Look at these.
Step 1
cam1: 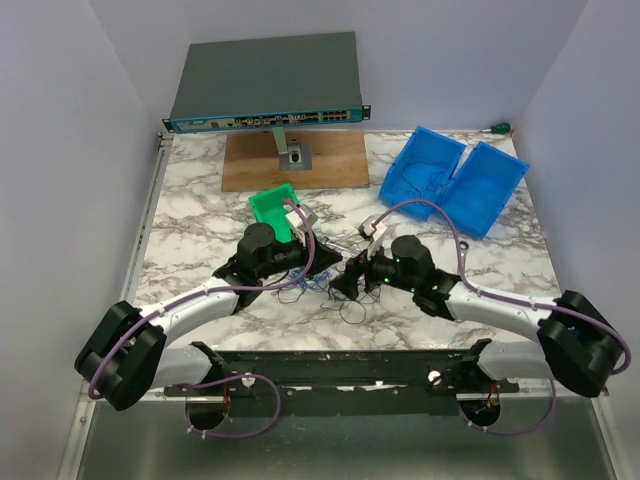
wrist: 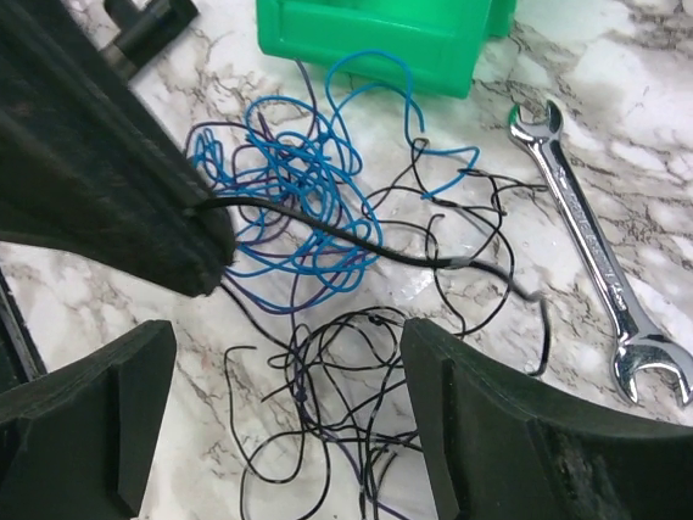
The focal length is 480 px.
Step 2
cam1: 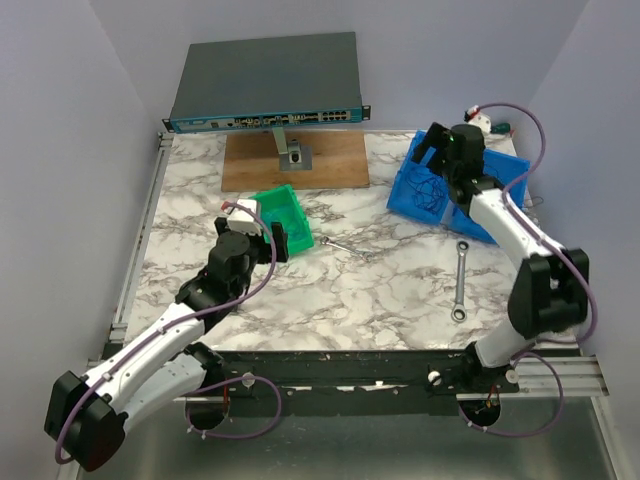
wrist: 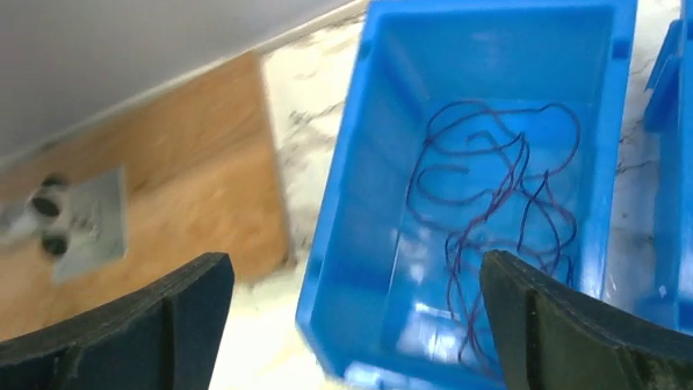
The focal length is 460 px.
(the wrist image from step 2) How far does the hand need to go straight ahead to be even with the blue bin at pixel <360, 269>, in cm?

Around 7.8 cm forward.

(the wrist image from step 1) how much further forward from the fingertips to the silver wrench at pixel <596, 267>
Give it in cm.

5.3 cm more.

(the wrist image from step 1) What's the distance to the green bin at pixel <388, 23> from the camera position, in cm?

Roughly 22.4 cm from the viewpoint.

